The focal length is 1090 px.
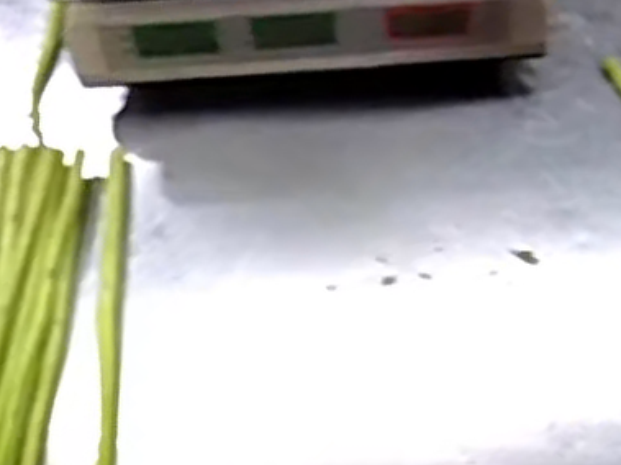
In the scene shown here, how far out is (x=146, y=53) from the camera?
773 millimetres

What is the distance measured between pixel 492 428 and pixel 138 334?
0.24 meters

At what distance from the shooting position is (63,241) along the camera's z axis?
0.76 metres

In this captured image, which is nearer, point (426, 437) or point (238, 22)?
point (426, 437)

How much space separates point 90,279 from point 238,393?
133 mm

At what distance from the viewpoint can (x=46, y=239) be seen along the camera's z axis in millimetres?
764

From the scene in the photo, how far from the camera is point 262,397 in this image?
2.321 ft

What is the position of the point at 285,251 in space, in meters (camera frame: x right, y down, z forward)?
(-0.017, 0.013, 0.756)

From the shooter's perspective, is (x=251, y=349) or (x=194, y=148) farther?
(x=194, y=148)

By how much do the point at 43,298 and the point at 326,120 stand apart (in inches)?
9.57

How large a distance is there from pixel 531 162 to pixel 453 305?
12.4cm

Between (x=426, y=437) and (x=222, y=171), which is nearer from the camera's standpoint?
(x=426, y=437)

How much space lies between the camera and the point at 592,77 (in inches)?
31.52

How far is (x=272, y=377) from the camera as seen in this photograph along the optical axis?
0.71 m

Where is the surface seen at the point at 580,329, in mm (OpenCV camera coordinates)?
(176, 63, 700)

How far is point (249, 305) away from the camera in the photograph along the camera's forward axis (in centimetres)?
73.9

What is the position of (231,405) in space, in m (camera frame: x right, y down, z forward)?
(-0.051, 0.112, 0.706)

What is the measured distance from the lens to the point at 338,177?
78.8 centimetres

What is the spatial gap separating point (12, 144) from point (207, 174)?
0.509ft

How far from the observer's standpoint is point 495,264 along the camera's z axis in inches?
28.84

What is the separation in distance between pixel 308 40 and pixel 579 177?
0.21 meters
